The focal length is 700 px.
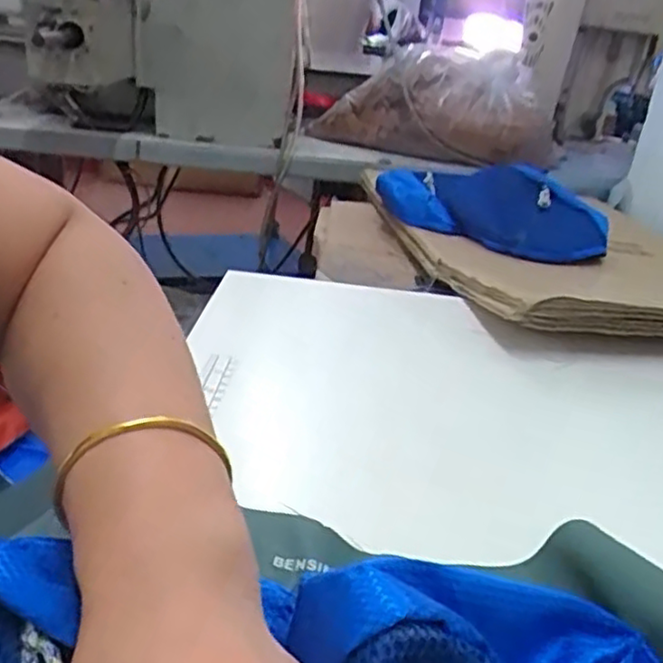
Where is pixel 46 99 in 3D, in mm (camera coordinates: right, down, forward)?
(-507, -412, 1259)

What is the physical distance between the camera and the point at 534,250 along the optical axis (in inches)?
31.06

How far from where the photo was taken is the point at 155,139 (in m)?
1.17

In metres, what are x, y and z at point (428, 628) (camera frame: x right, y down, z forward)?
(0.029, 0.088, 0.208)

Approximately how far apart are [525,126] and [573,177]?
0.27 metres

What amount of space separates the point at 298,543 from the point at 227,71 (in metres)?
1.11

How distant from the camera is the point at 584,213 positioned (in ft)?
2.79

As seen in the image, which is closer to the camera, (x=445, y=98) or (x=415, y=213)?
(x=415, y=213)

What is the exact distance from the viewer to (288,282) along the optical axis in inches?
25.87

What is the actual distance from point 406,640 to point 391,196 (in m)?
0.74

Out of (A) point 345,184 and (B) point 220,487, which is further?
(A) point 345,184

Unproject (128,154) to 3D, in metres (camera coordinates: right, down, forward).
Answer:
(-0.336, -0.294, 1.170)

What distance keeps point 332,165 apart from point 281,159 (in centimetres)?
12.9

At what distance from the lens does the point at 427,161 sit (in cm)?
128.4

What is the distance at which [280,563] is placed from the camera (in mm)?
302

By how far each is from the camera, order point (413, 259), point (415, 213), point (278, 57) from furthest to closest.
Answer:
point (278, 57) → point (415, 213) → point (413, 259)

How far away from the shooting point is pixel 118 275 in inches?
11.84

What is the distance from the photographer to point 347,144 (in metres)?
1.32

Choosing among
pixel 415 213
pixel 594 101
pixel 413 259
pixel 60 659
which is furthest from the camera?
pixel 594 101

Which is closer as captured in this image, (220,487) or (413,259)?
(220,487)

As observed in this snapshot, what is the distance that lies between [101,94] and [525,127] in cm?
73.6

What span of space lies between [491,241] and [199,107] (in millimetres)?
724

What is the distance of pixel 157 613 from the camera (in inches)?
7.59
